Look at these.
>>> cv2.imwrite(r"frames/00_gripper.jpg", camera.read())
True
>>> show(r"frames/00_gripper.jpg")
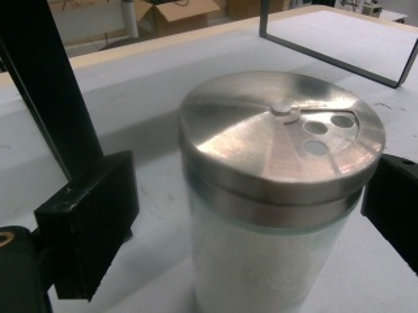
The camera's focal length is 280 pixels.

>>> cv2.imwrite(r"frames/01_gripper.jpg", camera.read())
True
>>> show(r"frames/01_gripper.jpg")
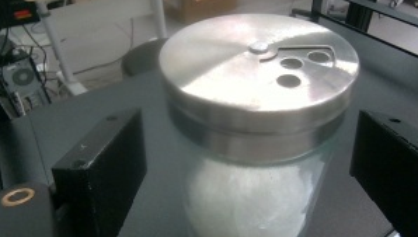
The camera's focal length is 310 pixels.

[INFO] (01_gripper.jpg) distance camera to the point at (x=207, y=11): 87.9 inches.
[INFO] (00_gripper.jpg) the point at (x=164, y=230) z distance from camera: 6.4 inches.
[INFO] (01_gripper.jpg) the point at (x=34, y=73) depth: 53.3 inches.
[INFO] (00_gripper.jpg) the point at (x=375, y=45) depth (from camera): 15.4 inches.
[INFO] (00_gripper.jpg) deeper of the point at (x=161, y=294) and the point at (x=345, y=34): The point at (x=345, y=34).
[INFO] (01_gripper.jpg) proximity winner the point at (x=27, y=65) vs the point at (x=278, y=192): The point at (x=278, y=192).
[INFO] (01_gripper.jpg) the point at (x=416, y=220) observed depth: 2.8 inches.
